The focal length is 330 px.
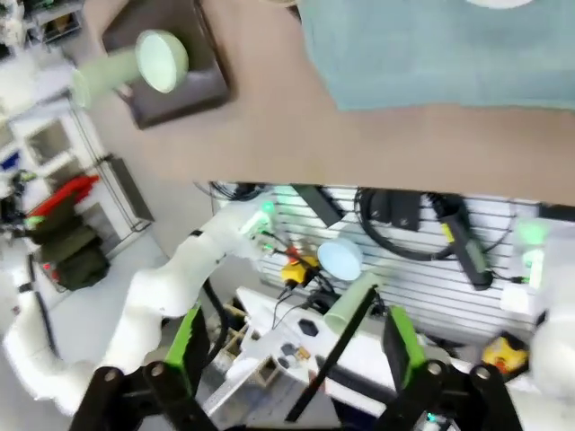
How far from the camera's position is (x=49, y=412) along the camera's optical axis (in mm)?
2547

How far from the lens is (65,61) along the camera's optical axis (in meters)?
2.770

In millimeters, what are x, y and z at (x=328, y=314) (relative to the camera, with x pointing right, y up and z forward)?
(90, -209, 717)

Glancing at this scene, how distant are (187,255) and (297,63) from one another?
535mm

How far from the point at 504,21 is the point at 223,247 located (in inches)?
29.69

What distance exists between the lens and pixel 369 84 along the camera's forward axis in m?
0.338

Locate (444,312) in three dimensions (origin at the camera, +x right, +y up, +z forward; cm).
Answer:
(37.7, -21.9, 70.8)

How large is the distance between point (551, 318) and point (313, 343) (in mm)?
843

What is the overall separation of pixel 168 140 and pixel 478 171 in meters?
0.656

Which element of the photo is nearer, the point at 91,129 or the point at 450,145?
the point at 450,145

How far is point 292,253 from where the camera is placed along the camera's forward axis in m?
0.877

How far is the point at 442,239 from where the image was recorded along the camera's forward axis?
60.0 cm

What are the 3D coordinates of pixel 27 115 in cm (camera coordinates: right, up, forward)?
(-285.9, 117.3, 260.5)

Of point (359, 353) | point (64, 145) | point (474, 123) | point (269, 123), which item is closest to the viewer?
point (474, 123)

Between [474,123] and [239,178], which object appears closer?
[474,123]

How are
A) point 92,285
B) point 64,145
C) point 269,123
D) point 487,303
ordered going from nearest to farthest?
point 269,123 → point 487,303 → point 64,145 → point 92,285

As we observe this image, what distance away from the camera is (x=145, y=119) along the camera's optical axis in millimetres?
728

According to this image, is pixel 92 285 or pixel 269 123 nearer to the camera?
pixel 269 123

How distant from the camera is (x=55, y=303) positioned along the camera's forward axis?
3.146 m

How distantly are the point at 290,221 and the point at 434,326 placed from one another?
473 mm

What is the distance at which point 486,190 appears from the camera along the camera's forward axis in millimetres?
343

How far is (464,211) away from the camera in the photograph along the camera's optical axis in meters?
0.525

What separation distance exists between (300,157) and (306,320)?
0.646 m
